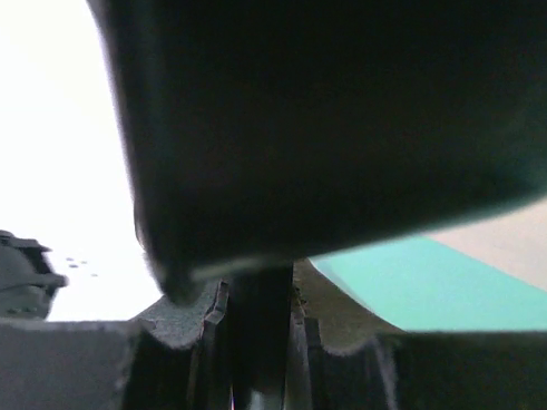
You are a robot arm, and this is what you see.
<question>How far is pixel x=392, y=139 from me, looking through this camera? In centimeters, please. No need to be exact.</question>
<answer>Maybe 6 cm.</answer>
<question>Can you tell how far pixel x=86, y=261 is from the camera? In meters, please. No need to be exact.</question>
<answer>Pixel x=86, y=261 sits about 0.47 m away.</answer>
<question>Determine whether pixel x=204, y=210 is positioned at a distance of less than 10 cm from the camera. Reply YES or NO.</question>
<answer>YES</answer>
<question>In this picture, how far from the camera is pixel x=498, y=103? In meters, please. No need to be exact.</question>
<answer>I'd say 0.06 m.</answer>
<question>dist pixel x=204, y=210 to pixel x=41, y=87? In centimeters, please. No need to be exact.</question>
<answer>About 84 cm apart.</answer>
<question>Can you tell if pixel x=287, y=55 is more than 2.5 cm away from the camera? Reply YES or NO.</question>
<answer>YES</answer>
